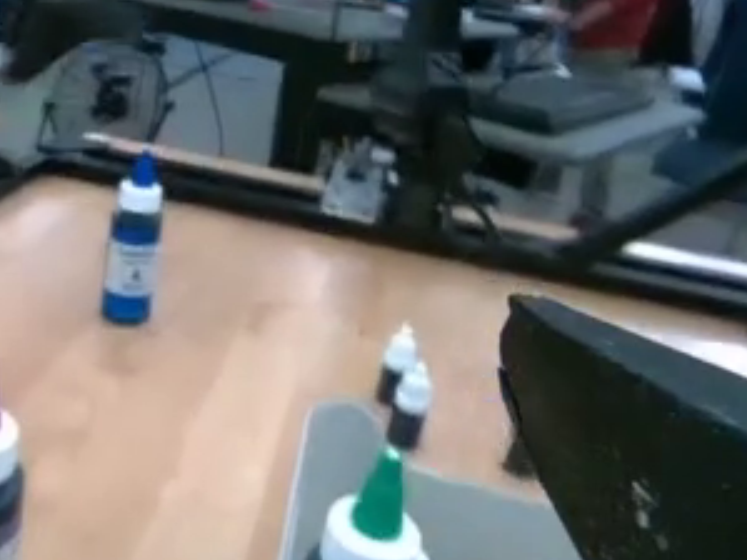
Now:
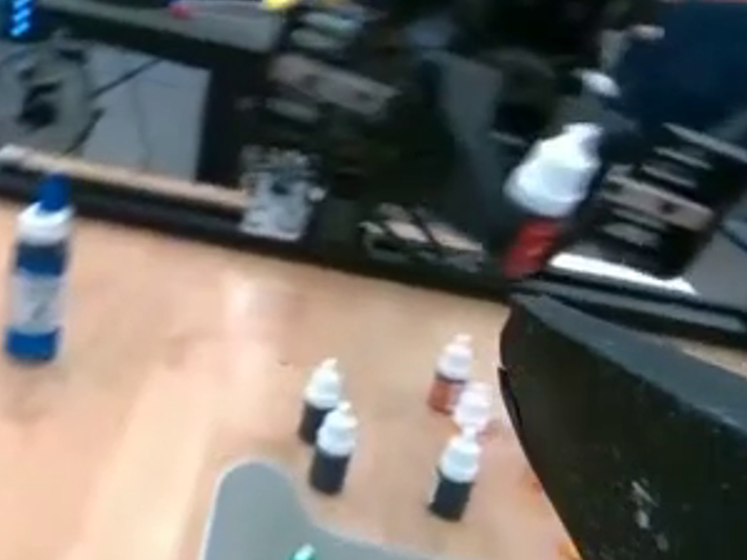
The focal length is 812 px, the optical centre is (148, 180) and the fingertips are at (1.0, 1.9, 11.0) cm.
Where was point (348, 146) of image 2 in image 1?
[424, 136]
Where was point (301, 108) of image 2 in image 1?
[377, 99]
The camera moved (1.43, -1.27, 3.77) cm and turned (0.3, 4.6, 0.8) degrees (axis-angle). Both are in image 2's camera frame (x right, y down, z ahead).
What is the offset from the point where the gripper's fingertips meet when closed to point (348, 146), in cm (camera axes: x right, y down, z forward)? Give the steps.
Same point in image 1: (424, 136)
Lens distortion: small
With the camera's turn undone = (424, 136) rotated by (-0.3, -4.6, -0.8) degrees = (352, 138)
Shift in y = 138 - 146 = -8 px, too small to triangulate
Estimated depth ≈ 31.0 cm
Right of the camera = (x - centre x) · depth / focal length = (348 - 148) · 31.0 / 812 = 7.6 cm
Down from the camera = (y - centre y) · depth / focal length = (146 - 180) · 31.0 / 812 = -1.3 cm
Offset = (right, down, depth) - fingertips = (7.6, -1.3, 31.0) - (1.0, 1.9, 11.0) = (6.6, -3.2, 20.0) cm
Between the fingers? no
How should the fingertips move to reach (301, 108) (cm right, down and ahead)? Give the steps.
Same point in image 1: (377, 99)
Lens distortion: small
With the camera's turn undone = (377, 99) rotated by (-0.3, -4.6, -0.8) degrees = (307, 102)
Shift in x = 307 - 301 = 6 px, too small to triangulate
Estimated depth ≈ 31.9 cm
Right of the camera = (x - centre x) · depth / focal length = (301 - 148) · 31.9 / 812 = 6.0 cm
Down from the camera = (y - centre y) · depth / focal length = (108 - 180) · 31.9 / 812 = -2.8 cm
Offset = (right, down, depth) - fingertips = (6.0, -2.8, 31.9) - (1.0, 1.9, 11.0) = (5.0, -4.7, 20.9) cm
Between the fingers? no
